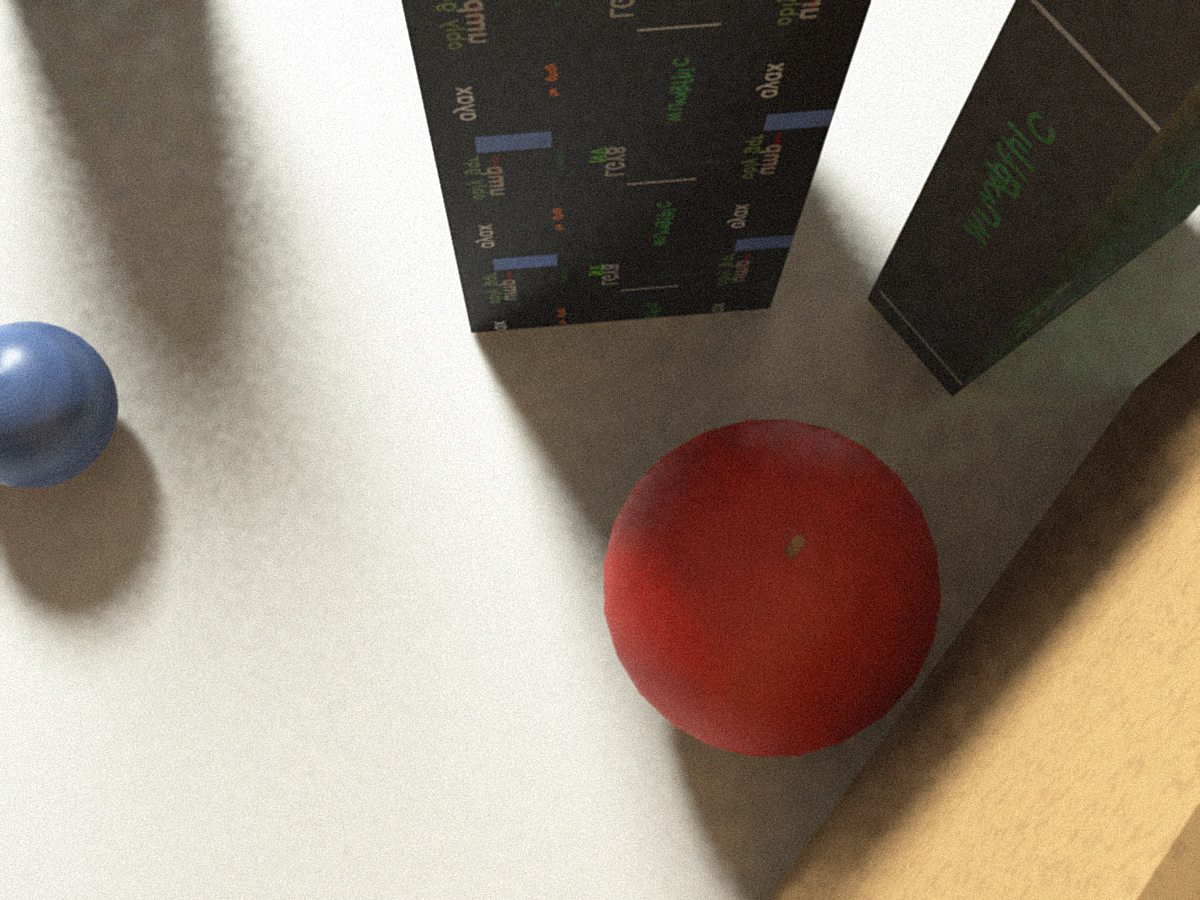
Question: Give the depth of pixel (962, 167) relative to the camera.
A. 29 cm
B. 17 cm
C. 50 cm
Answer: A

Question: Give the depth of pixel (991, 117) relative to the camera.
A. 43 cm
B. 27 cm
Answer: B

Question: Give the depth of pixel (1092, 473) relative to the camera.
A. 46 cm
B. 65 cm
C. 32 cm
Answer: C

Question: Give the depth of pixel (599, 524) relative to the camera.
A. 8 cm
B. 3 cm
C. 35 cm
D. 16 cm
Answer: C

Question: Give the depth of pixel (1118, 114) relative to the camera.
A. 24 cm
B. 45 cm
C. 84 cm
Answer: A

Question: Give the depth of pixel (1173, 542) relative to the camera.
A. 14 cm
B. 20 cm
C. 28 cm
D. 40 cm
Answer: B

